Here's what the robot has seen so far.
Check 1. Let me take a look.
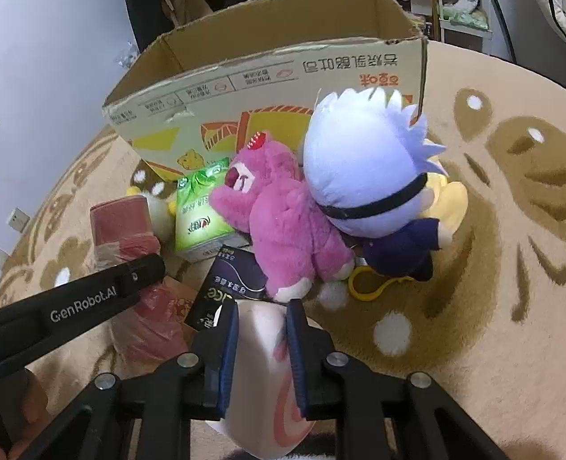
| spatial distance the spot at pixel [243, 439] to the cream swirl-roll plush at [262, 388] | 1.0 in. |
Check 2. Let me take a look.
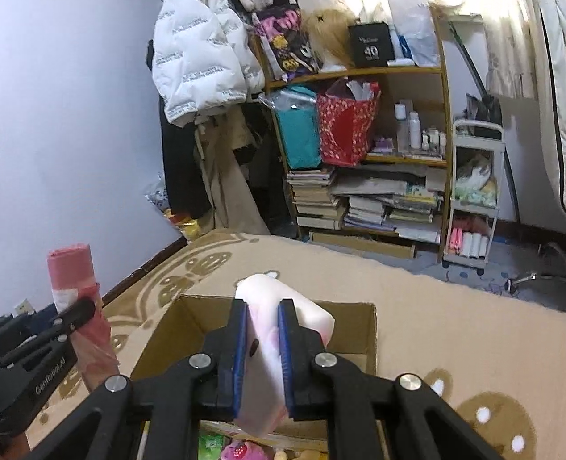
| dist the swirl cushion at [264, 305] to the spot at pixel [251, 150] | 47.0 in. |
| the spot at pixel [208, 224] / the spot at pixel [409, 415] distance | 51.8 in. |
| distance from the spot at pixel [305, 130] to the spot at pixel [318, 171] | 7.4 in. |
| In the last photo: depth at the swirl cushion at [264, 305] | 4.8 in. |
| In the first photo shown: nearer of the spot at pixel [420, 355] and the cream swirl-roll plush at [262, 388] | The cream swirl-roll plush at [262, 388]. |
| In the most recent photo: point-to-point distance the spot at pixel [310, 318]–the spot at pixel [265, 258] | 17.9 in. |
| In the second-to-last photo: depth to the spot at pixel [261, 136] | 7.2 in. |
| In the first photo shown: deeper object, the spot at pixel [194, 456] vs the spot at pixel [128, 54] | The spot at pixel [128, 54]. |
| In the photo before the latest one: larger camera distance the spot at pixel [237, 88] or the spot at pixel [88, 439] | The spot at pixel [237, 88]. |
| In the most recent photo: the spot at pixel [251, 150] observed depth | 48.7 in. |
